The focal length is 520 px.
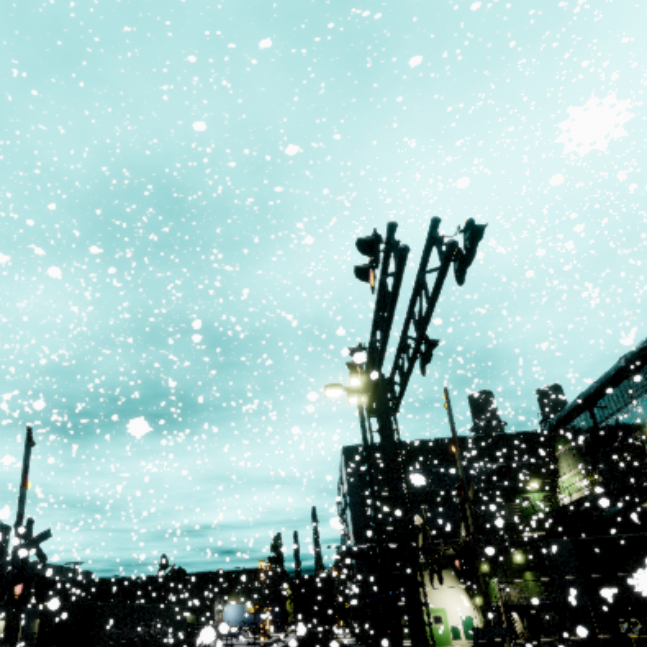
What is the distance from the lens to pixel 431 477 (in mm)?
42381

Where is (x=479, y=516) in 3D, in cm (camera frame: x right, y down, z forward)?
(355, 459, 1234)

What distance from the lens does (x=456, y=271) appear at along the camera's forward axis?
33.2ft

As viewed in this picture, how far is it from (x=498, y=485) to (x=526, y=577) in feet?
46.1

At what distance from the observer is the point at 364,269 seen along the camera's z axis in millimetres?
10172

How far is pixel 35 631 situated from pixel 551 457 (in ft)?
179

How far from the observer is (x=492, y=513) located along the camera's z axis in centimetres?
4093

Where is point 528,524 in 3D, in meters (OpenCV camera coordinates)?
(14.95, 15.24, 39.66)

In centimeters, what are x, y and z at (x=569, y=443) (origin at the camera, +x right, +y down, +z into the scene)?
(1768, 906, 3993)

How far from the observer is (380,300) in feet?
39.1

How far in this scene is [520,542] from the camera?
127ft

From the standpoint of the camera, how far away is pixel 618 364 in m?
30.5

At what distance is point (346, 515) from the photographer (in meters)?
48.1

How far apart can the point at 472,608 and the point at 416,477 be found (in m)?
37.6

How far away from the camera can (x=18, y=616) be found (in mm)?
11666
